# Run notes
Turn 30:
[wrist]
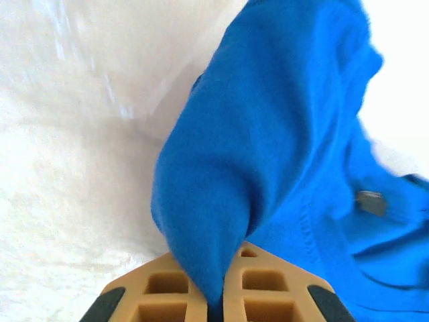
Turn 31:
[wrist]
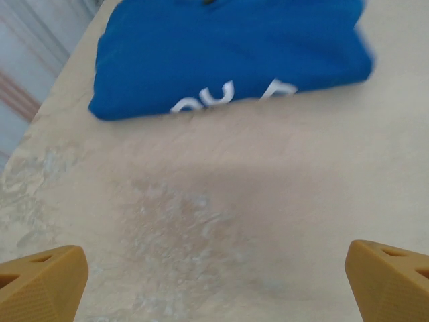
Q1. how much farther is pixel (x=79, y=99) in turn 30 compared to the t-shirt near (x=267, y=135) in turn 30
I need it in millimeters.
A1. 37

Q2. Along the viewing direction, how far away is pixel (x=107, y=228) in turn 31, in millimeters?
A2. 213

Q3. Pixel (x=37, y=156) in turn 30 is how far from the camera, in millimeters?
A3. 120

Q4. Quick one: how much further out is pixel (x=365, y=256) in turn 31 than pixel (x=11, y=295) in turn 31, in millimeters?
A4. 21

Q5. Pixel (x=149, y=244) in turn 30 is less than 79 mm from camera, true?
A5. no

